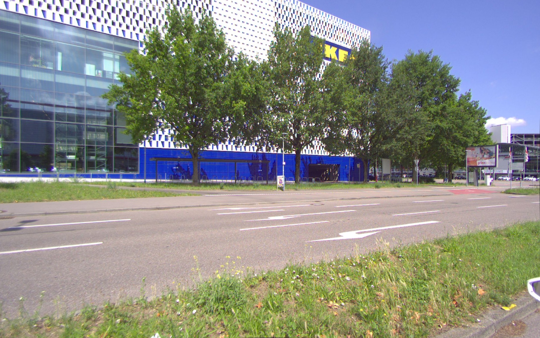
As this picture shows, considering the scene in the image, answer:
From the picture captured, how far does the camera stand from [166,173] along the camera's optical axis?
3483cm

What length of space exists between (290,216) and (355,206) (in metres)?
4.63

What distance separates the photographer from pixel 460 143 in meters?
42.0

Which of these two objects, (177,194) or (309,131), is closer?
(177,194)

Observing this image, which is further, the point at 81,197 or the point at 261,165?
the point at 261,165

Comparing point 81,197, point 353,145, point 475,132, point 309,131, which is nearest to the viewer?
point 81,197

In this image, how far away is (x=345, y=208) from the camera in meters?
11.7

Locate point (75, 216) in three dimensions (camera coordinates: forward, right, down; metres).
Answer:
(10.45, -7.42, 1.63)

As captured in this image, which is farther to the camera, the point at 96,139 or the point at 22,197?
the point at 96,139

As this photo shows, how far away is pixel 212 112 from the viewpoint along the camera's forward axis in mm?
20771

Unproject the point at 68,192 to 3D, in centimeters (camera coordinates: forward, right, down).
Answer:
(1553, -1140, 114)

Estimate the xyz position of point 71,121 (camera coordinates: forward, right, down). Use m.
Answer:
(29.58, -21.39, -5.04)

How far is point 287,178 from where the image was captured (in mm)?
45142

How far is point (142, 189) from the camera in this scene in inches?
687

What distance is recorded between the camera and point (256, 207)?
41.1 ft

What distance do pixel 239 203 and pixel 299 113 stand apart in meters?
13.5

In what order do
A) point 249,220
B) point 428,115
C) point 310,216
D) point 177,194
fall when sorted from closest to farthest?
point 249,220 → point 310,216 → point 177,194 → point 428,115

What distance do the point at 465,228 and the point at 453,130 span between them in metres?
42.1

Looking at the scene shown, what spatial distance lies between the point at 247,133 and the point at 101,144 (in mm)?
17407

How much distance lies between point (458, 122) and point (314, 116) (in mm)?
28248

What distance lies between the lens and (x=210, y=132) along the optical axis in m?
25.5

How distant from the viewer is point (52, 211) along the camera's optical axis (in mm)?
10946

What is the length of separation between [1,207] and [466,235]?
53.3 ft
